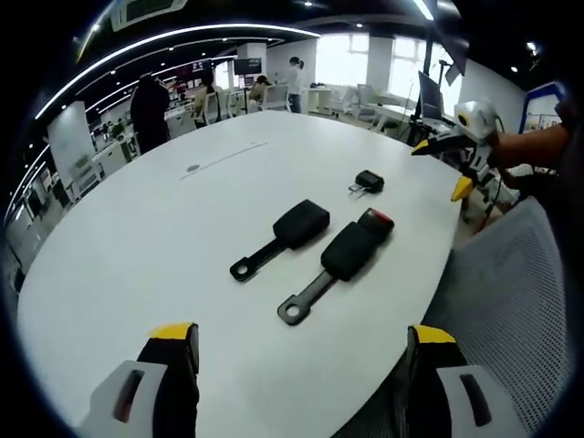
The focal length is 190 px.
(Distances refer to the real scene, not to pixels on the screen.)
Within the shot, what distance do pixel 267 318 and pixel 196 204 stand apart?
25.9cm

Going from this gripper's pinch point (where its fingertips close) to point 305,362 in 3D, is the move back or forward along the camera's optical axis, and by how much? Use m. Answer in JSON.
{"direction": "forward", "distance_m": 0.046}

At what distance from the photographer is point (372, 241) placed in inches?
9.52

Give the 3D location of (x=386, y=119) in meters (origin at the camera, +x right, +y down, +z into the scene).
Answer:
(1.183, -1.549, 2.139)

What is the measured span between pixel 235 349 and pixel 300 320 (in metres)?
0.078

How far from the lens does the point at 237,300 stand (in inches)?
8.20

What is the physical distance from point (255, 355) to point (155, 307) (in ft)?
0.491

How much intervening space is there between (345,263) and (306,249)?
0.062 metres

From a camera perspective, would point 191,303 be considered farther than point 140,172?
No

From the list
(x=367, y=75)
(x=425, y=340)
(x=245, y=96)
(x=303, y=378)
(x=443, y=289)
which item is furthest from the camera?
(x=367, y=75)

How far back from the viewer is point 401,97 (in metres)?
2.816

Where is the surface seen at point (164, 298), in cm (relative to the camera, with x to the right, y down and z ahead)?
(-17.9, 8.7, 20.0)

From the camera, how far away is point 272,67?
3002 mm

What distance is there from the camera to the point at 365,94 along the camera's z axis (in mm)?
2832

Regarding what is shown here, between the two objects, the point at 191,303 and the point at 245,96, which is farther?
the point at 245,96

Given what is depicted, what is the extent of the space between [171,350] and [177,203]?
13.85 inches

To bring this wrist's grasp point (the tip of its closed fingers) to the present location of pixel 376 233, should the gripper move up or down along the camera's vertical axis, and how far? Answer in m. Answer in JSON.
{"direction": "up", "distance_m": 0.058}

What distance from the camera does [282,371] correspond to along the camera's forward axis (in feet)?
0.507

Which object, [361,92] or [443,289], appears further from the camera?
[361,92]

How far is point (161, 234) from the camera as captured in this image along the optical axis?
0.914ft

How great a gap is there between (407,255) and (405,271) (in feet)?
0.097

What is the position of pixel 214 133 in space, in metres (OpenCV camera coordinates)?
(-0.350, -0.407, 0.664)

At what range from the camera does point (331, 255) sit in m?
0.230

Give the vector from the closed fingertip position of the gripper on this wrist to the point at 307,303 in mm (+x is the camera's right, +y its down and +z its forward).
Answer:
(4, 19, 88)

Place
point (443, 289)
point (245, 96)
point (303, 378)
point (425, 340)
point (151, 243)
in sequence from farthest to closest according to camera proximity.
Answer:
point (245, 96) > point (151, 243) > point (443, 289) > point (303, 378) > point (425, 340)

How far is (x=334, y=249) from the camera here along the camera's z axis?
0.233 meters

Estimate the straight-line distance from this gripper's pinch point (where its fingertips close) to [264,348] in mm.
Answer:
92
